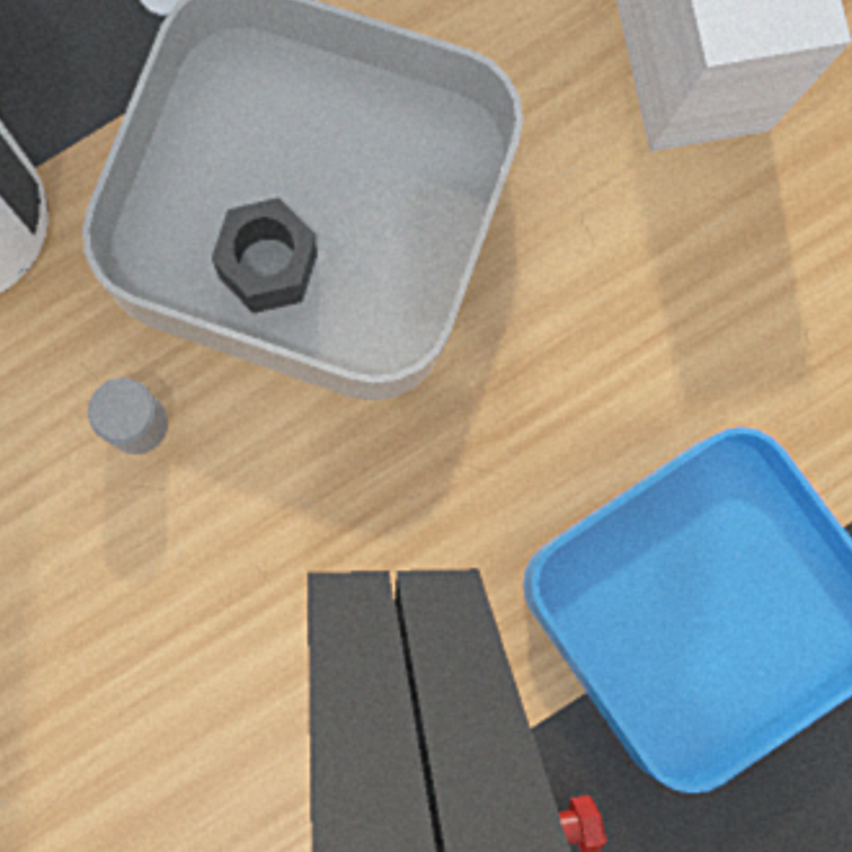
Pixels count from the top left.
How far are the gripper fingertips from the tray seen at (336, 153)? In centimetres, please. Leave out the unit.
24.1
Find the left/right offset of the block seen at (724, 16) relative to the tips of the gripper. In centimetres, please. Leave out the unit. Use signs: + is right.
12.2
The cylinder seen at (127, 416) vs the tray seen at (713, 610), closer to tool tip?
cylinder
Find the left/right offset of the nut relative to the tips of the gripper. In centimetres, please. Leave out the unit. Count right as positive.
-2.6
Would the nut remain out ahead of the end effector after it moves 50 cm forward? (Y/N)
N.
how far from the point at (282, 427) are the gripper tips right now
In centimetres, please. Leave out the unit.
19.0
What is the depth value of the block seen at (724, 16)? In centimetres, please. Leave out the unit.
24.4
